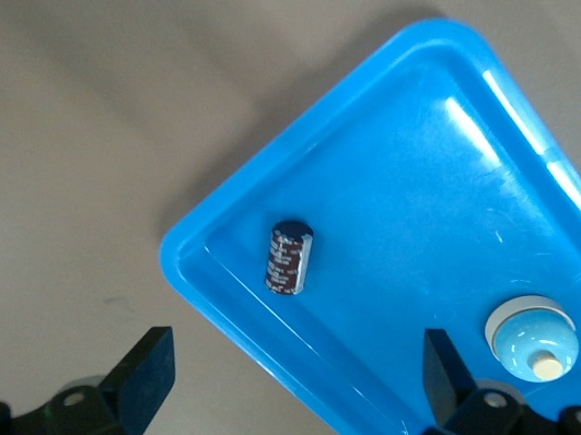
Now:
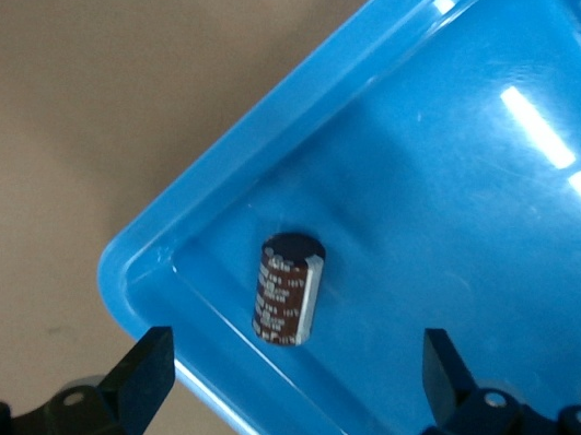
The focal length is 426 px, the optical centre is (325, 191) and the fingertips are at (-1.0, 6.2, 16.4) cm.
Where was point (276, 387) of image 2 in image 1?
[279, 329]
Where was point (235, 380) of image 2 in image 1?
[252, 324]
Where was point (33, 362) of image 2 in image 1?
[90, 326]
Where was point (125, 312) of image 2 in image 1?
[178, 279]
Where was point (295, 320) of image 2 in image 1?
[295, 277]
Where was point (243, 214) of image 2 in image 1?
[257, 210]
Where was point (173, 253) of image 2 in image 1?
[206, 238]
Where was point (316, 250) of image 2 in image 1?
[307, 231]
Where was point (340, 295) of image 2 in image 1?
[323, 261]
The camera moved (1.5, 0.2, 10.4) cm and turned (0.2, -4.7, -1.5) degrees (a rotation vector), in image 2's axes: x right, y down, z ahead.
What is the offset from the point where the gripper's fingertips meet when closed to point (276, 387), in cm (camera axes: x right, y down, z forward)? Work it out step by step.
Same point in image 1: (279, 329)
Lens distortion: small
Corrected for the turn = (279, 329) rotated by (-0.2, 4.7, 1.5) degrees = (310, 329)
Disparity in y = 329 − 387 = -58 px
Pixels from centre = 329 − 191 = 138 px
Depth = (focal length × move down − pixels from centre × move ahead) / disparity = (426 × 0.2 − 138 × 10.4) / (-58) = (85.2 − 1435.2) / (-58) = -1350 / (-58) = 23.3 cm
Right of the camera = (x − centre x) × depth / focal length = (276 − 325) × 23.3 / 426 = -2.7 cm
Down from the camera = (y − centre y) × depth / focal length = (387 − 191) × 23.3 / 426 = 10.7 cm
Offset = (right, down, depth) − fingertips = (-2.7, 10.7, 23.3) − (-1.0, 6.2, 16.4) = (-1.7, 4.5, 6.9) cm
Between the fingers? no
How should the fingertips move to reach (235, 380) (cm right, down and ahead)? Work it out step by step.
Same point in image 1: (252, 324)
Lens distortion: small
Corrected for the turn = (252, 324) rotated by (-0.2, 4.7, 1.5) degrees = (284, 323)
Disparity in y = 323 − 380 = -57 px
Pixels from centre = 323 − 191 = 132 px
Depth = (focal length × move down − pixels from centre × move ahead) / disparity = (426 × 0.2 − 132 × 10.4) / (-57) = (85.2 − 1372.8) / (-57) = -1287.6 / (-57) = 22.6 cm
Right of the camera = (x − centre x) × depth / focal length = (235 − 325) × 22.6 / 426 = -4.8 cm
Down from the camera = (y − centre y) × depth / focal length = (380 − 191) × 22.6 / 426 = 10.0 cm
Offset = (right, down, depth) − fingertips = (-4.8, 10.0, 22.6) − (-1.0, 6.2, 16.4) = (-3.8, 3.8, 6.2) cm
Between the fingers? no
